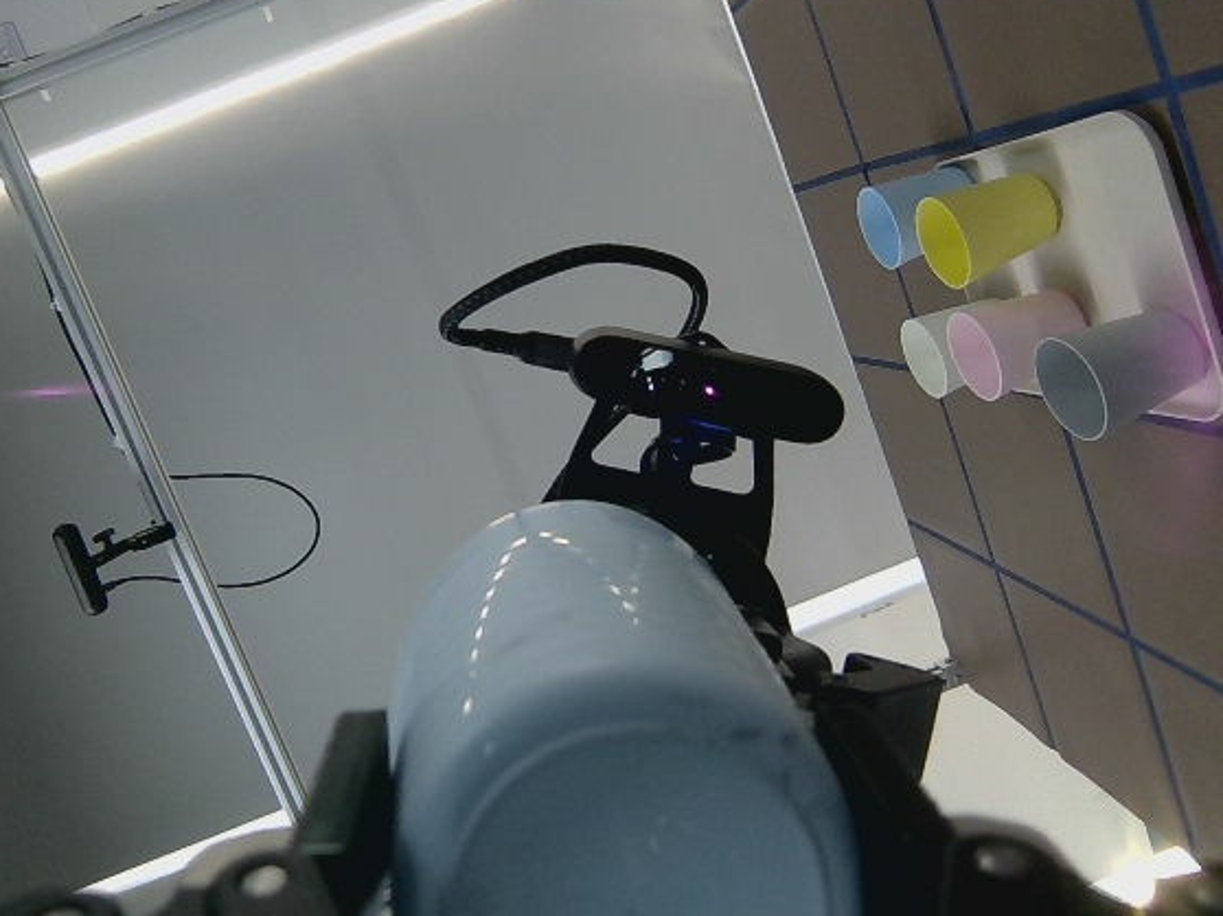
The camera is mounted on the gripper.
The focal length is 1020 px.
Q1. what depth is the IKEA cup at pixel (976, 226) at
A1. 0.770 meters

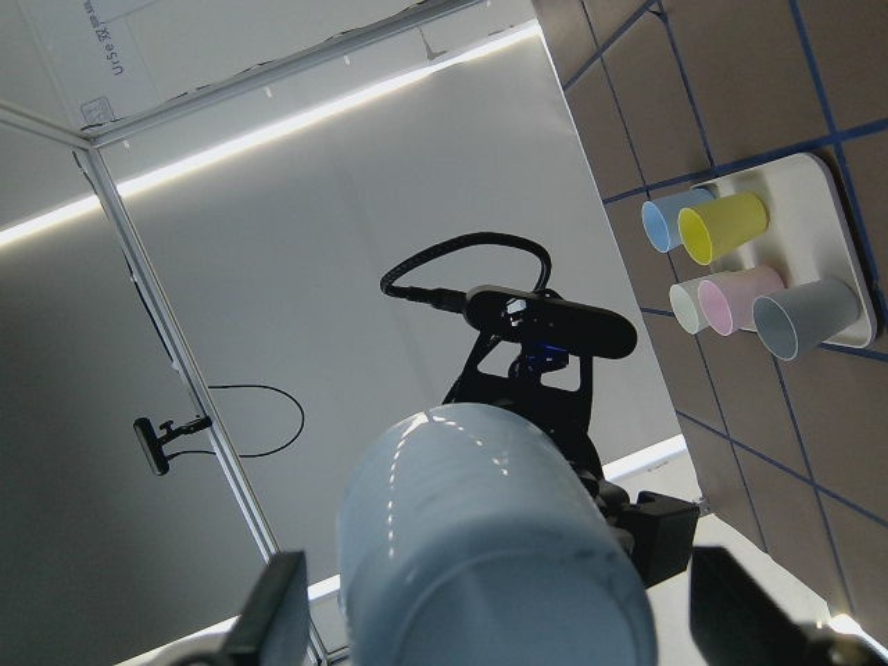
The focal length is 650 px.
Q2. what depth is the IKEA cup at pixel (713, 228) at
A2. 0.774 meters

